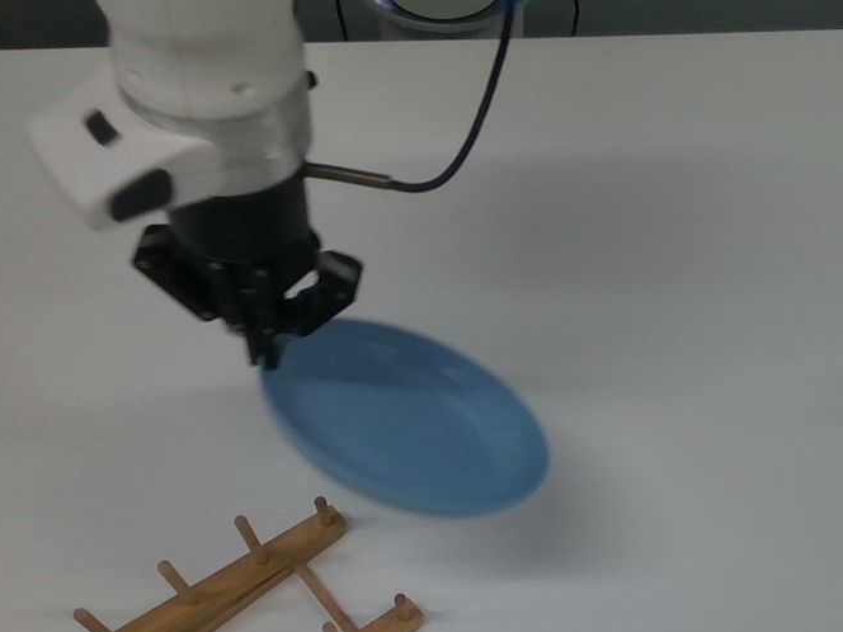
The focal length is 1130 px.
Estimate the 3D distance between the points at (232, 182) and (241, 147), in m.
0.02
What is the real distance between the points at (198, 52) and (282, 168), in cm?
8.1
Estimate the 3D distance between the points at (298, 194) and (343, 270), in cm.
6.3
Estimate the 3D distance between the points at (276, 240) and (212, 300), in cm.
10.2
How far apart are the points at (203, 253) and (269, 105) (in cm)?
10.8
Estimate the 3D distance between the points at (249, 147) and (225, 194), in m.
0.04
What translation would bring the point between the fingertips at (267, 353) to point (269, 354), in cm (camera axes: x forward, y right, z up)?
-1.8, 0.6, -0.2
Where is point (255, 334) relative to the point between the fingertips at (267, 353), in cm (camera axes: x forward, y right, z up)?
-2.2, -0.2, 1.0
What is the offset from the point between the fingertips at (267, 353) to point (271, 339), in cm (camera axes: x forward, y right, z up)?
-3.2, 1.0, 0.6
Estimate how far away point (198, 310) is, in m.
0.68
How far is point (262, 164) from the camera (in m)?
0.54
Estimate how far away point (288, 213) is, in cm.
58.7
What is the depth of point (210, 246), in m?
0.59
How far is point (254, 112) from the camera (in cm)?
51.2
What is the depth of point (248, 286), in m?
0.65
